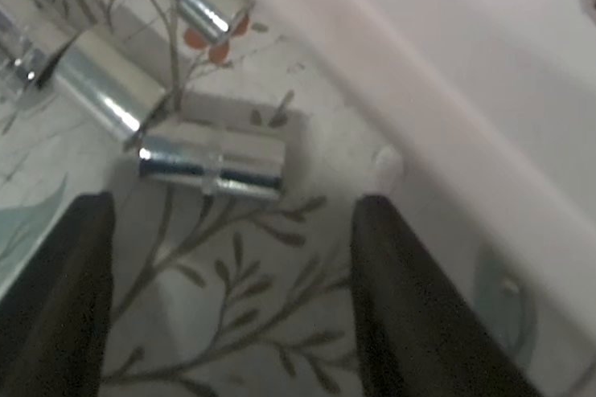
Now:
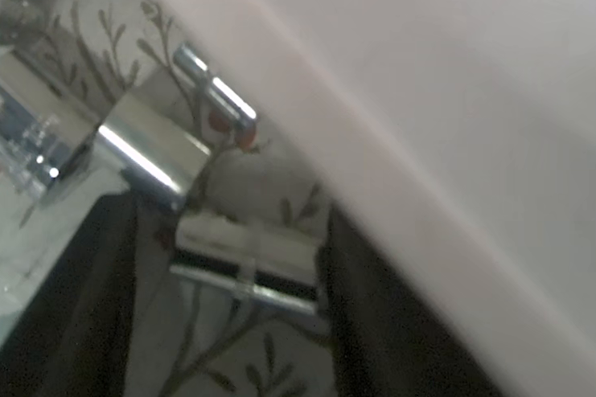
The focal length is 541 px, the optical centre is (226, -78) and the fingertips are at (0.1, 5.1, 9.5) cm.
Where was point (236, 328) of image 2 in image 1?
[206, 228]
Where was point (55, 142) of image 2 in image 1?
[33, 48]
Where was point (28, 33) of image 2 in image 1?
out of view
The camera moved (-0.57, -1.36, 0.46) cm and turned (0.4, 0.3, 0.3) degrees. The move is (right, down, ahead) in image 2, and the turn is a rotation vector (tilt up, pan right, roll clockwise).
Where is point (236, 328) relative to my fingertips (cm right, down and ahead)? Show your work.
Match in image 1: (206, 228)
Lens distortion: small
With the camera's turn undone = (206, 228) rotated by (-0.4, -0.3, -0.3) degrees = (205, 233)
Shift in y = 233 - 328 = -95 px
Pixels from centre = 233 - (-78) = 311 px
Depth = (focal length * move down - pixels from centre * move ahead) / shift = (541 * (-1.36) - 311 * 0.46) / (-95) = (-735.76 - 143.06) / (-95) = -878.82 / (-95) = 9.3 cm
Right of the camera ≈ 0.2 cm
Down from the camera ≈ 6.5 cm
Offset = (right, down, depth) - fingertips = (0.2, 6.5, 9.3) - (0.1, 5.1, 9.5) = (0.1, 1.4, -0.2) cm
If I closed now, would that point be between the fingertips? maybe
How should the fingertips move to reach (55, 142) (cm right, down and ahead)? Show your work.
Match in image 1: (33, 48)
Lens distortion: small
With the camera's turn undone = (33, 48) rotated by (-0.4, -0.3, -0.3) degrees = (30, 53)
Shift in y = 53 - 142 = -89 px
Pixels from centre = 53 - (-78) = 131 px
Depth = (focal length * move down - pixels from centre * move ahead) / shift = (541 * (-1.36) - 131 * 0.46) / (-89) = (-735.76 - 60.26) / (-89) = -796.02 / (-89) = 8.9 cm
Right of the camera ≈ -2.8 cm
Down from the camera ≈ 3.4 cm
Offset = (right, down, depth) - fingertips = (-2.8, 3.4, 8.9) - (0.1, 5.1, 9.5) = (-2.9, -1.7, -0.6) cm
If I closed now, would that point be between the fingertips? maybe
